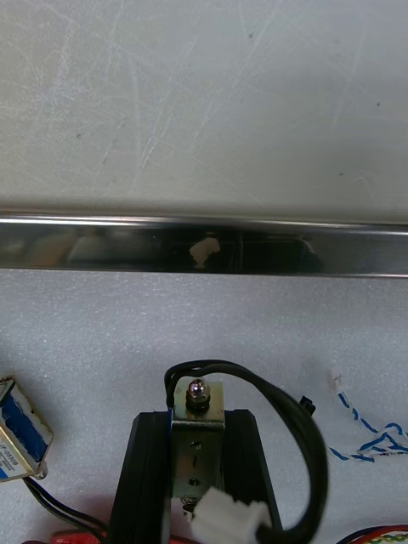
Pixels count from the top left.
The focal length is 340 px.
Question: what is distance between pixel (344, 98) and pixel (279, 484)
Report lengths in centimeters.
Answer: 14.7

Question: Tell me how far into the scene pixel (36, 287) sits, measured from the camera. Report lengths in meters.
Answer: 0.102

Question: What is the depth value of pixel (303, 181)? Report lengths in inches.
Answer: 3.7

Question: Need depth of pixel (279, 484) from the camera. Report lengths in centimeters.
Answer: 14.0

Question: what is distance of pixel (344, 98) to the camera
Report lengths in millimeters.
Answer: 86

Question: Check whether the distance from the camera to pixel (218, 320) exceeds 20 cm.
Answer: No

